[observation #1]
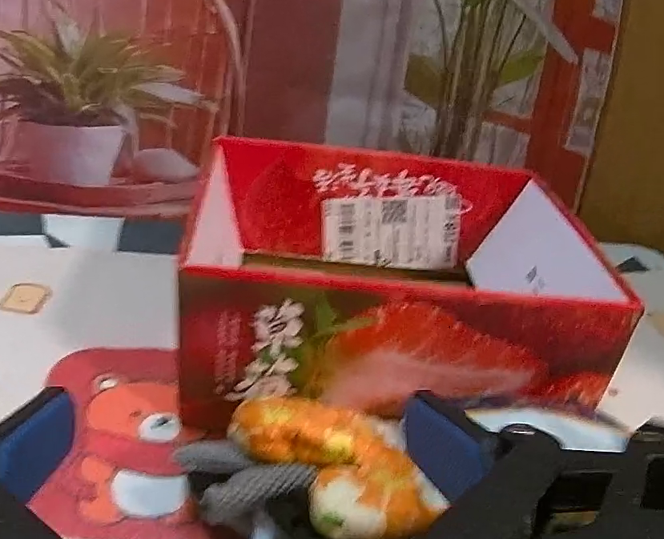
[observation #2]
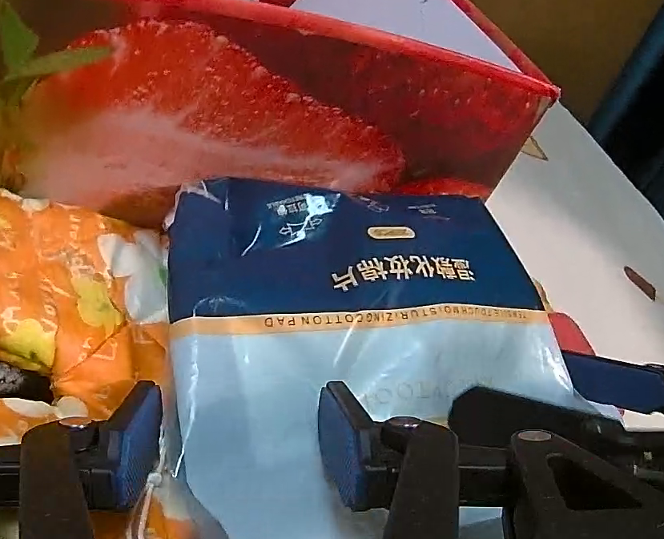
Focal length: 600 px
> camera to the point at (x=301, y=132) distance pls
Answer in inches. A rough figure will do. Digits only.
9
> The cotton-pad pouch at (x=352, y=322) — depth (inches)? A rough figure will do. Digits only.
7
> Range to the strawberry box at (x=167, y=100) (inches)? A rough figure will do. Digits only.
8
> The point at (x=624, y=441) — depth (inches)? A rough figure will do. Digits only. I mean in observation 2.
6
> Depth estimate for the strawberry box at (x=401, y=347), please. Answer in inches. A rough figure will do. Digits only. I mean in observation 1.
14
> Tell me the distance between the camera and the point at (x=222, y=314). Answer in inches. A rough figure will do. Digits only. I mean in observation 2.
6
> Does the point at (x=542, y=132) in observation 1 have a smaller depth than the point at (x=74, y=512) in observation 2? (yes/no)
No
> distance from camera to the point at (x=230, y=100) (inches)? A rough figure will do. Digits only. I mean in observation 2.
8
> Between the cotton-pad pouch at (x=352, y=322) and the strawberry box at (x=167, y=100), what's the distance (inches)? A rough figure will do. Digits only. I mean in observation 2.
4
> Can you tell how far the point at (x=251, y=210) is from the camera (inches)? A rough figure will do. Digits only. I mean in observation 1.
22
